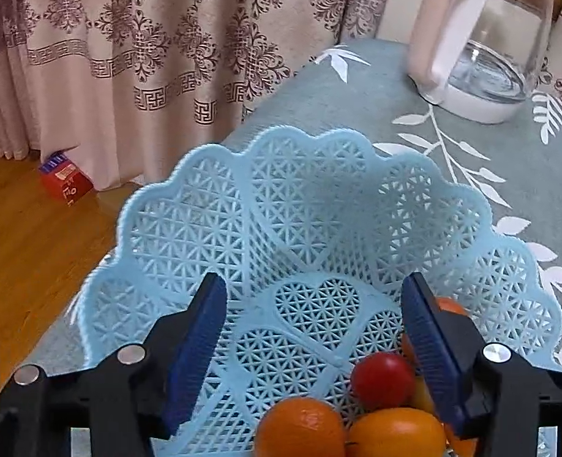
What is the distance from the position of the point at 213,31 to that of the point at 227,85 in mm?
126

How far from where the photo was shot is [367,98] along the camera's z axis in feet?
1.10

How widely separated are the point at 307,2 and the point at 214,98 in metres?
0.28

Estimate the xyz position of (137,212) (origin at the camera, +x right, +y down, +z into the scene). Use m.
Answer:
(-0.058, -0.005, 0.144)

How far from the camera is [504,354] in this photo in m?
0.07

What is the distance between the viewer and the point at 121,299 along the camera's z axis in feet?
0.44

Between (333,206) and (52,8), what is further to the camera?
(52,8)

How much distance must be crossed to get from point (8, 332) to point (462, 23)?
46.44 inches

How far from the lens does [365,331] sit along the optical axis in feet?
0.63

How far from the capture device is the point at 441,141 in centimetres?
31.2

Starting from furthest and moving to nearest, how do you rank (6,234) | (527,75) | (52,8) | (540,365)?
(6,234)
(52,8)
(527,75)
(540,365)

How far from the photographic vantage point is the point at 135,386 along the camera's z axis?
7.3cm

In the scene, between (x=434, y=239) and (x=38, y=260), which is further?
(x=38, y=260)

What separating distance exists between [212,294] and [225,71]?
0.66 metres

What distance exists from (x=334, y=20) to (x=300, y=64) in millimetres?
101

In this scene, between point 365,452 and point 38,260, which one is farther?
point 38,260

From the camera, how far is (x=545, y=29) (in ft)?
0.96

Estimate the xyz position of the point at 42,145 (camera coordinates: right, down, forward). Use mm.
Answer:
(-821, -255, 1077)

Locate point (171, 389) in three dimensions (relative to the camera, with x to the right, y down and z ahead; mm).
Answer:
(-24, 35, 74)

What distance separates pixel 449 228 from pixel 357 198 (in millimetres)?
57

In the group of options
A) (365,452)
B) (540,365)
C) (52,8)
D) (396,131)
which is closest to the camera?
(365,452)

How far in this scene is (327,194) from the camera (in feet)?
0.68

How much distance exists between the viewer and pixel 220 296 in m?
0.12
